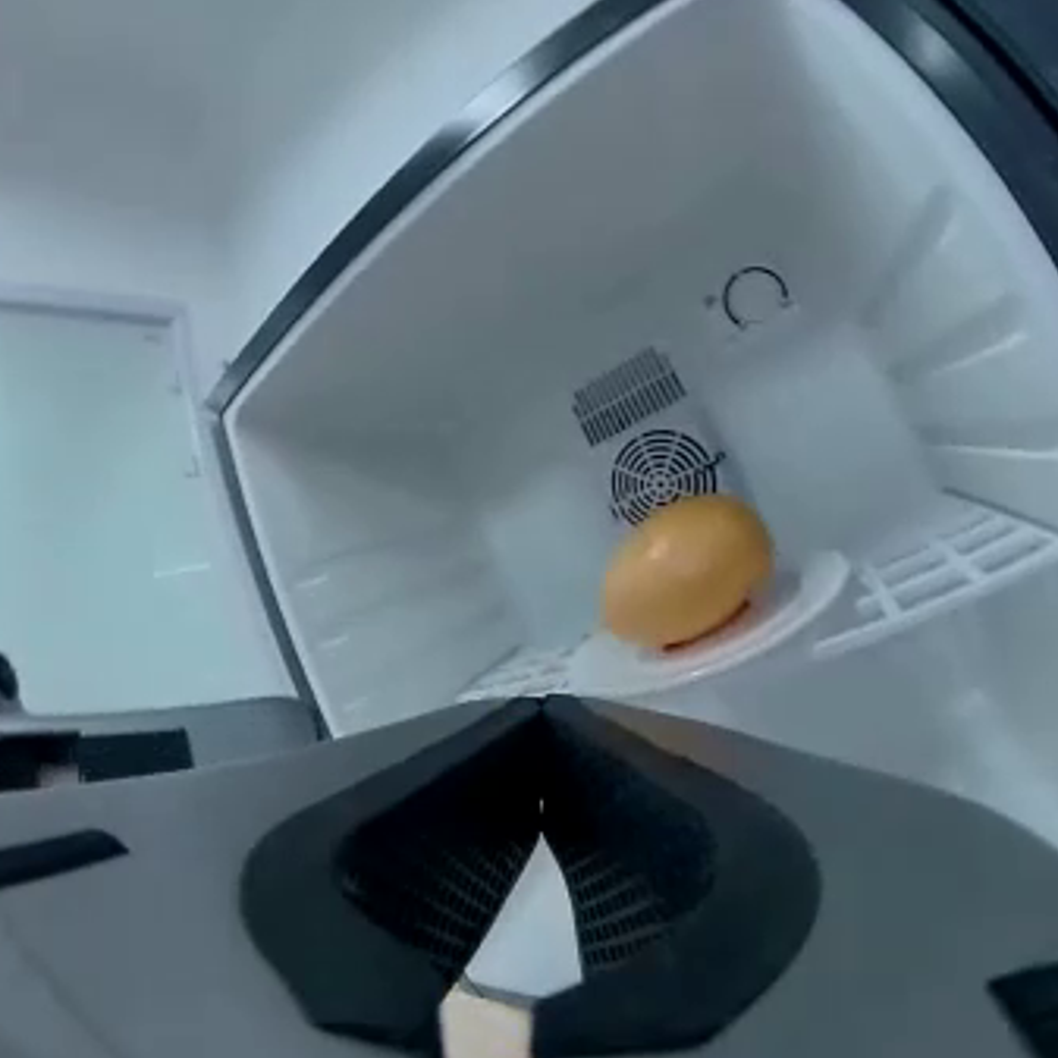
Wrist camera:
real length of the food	8.9 centimetres
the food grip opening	6.3 centimetres
